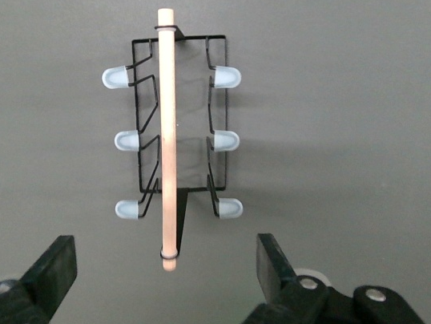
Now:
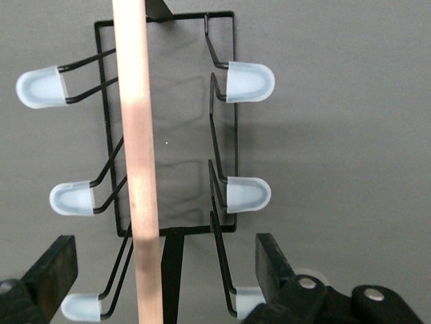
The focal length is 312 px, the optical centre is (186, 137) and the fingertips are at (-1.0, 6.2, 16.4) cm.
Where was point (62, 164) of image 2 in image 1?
[103, 138]
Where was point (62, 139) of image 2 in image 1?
[104, 120]
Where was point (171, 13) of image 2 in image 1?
[183, 36]
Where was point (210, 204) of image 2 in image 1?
[207, 170]
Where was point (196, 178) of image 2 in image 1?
[197, 151]
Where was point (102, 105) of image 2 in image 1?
[134, 97]
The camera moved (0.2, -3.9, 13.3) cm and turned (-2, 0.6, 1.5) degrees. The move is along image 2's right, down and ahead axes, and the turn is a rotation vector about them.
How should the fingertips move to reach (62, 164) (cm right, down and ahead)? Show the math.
Match in image 1: (103, 138)
Lens distortion: small
Without the rotation = (103, 138) rotated by (2, -0.6, -1.5) degrees = (99, 129)
Parallax in x = 99 − 62 = 37 px
Pixels from centre = 99 − 186 = -87 px
Depth = (focal length × move right − pixels from centre × move ahead) / parallax = (312 × 0.2 − (-87) × 13.3) / 37 = (62.4 − (-1157.1)) / 37 = 1219.5 / 37 = 33.0 cm
Right of the camera ≈ -13.3 cm
Down from the camera ≈ 2.9 cm
From the fingertips = (right, down, depth) − fingertips = (-13.3, 2.9, 33.0) − (-1.0, 6.2, 16.4) = (-12.3, -3.3, 16.6) cm
Is that point where the fingertips would close? no
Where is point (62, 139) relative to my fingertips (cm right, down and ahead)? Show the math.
Match in image 1: (104, 120)
Lens distortion: small
Without the rotation = (104, 120) rotated by (2, -0.6, -1.5) degrees = (100, 111)
Parallax in x = 100 − 62 = 38 px
Pixels from centre = 100 − 186 = -86 px
Depth = (focal length × move right − pixels from centre × move ahead) / parallax = (312 × 0.2 − (-86) × 13.3) / 38 = (62.4 − (-1143.8)) / 38 = 1206.2 / 38 = 31.7 cm
Right of the camera ≈ -12.7 cm
Down from the camera ≈ 0.3 cm
From the fingertips = (right, down, depth) − fingertips = (-12.7, 0.3, 31.7) − (-1.0, 6.2, 16.4) = (-11.7, -5.9, 15.3) cm
Is that point where the fingertips would close? no
